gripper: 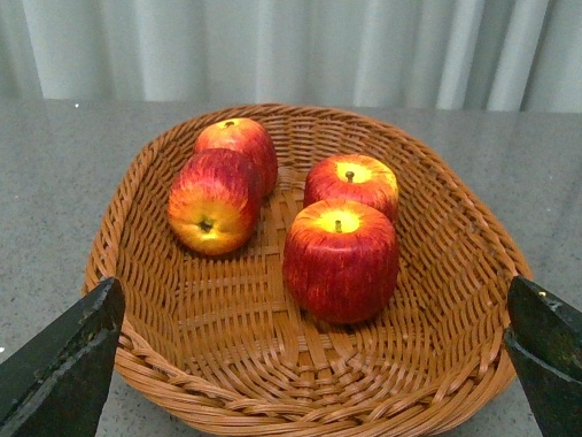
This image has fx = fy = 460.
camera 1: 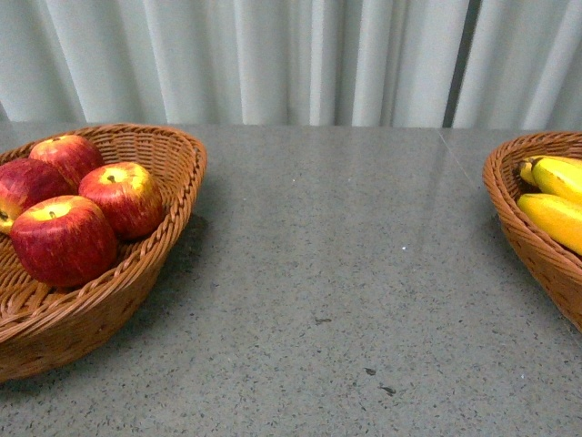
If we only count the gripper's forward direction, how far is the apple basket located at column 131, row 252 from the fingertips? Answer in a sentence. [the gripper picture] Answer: The along-axis distance from the fingertips to the apple basket located at column 131, row 252 works out to 13.9 cm.
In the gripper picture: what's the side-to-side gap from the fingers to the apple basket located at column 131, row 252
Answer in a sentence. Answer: With respect to the gripper tips, the lateral displacement of the apple basket located at column 131, row 252 is 8.9 cm left.
